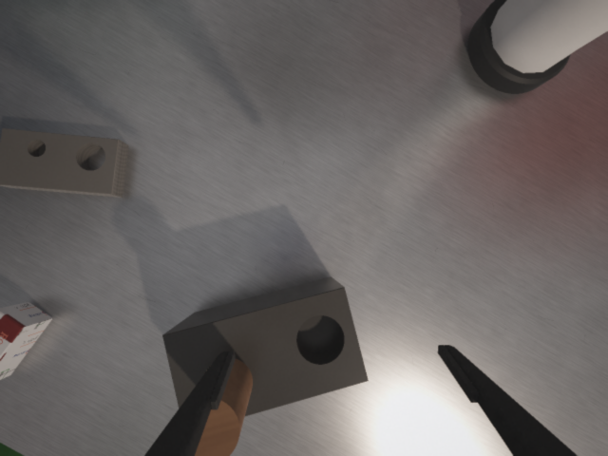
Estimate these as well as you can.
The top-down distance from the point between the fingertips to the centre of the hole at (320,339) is 0.018 m.
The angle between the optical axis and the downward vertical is 4°.
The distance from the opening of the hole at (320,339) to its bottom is 0.018 m.
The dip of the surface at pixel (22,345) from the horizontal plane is 90°.
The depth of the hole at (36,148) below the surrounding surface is 0.011 m.
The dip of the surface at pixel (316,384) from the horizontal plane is 0°.
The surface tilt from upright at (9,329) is 90°.
